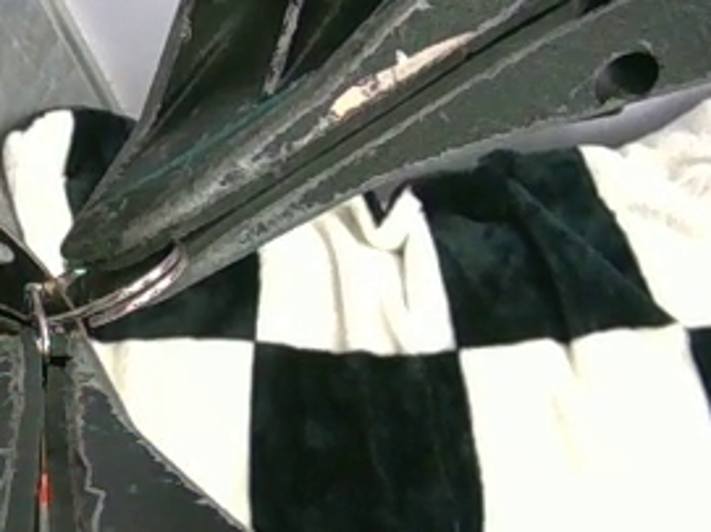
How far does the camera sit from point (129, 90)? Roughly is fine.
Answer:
About 0.80 m.
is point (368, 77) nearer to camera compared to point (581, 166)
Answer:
Yes.
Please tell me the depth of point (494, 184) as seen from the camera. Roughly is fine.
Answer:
About 0.75 m.
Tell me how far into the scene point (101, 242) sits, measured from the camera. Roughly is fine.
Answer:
About 0.16 m.
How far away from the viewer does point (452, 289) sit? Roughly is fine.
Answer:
About 0.70 m.
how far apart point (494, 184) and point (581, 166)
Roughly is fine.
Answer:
About 0.06 m.
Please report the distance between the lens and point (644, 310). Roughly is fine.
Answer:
About 0.70 m.
